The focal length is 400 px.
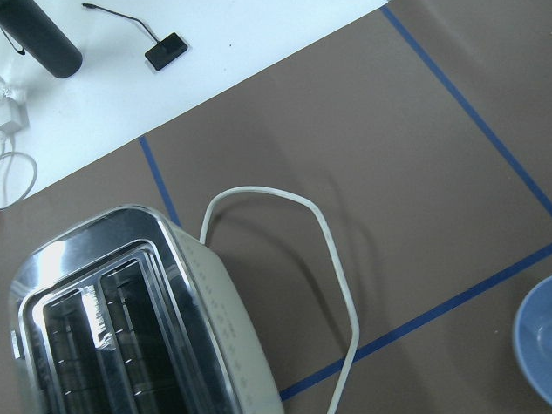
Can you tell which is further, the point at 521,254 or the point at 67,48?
the point at 67,48

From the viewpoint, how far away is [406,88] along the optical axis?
0.545m

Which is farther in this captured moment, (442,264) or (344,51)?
(344,51)

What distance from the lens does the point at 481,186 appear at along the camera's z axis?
48.5 cm

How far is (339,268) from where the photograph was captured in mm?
481

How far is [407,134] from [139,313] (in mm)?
383

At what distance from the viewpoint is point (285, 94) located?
57.5 centimetres

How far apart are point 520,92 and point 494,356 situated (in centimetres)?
32.7

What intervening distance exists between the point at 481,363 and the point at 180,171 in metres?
0.433

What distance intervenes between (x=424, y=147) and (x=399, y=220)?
10.3 cm

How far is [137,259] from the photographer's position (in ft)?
1.085

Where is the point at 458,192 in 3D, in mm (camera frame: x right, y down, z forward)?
(220, -18, 488)

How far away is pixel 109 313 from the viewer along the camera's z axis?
32.2 centimetres

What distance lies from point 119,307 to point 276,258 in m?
0.207

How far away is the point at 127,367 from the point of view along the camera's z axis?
30.8 centimetres

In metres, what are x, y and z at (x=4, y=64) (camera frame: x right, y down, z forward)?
(-0.469, -0.248, 0.697)

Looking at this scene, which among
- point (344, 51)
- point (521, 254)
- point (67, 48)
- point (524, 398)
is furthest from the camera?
point (67, 48)

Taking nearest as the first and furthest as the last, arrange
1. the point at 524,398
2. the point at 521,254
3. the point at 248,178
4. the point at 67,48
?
the point at 524,398 → the point at 521,254 → the point at 248,178 → the point at 67,48

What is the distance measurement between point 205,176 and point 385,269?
0.265 m

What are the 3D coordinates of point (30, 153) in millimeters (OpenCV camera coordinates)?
(-379, -82, 624)

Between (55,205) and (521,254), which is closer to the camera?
(521,254)

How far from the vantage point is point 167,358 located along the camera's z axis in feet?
1.234

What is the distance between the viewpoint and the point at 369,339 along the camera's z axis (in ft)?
1.481
